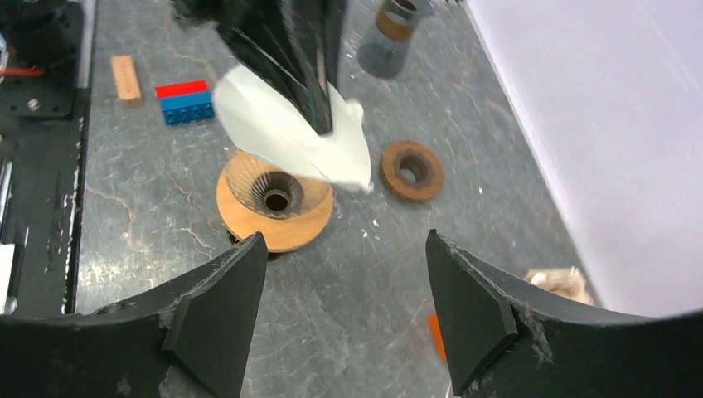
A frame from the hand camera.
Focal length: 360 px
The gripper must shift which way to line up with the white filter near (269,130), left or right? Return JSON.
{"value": "left"}
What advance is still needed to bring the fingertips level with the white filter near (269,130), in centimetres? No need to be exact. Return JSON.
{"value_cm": 10}
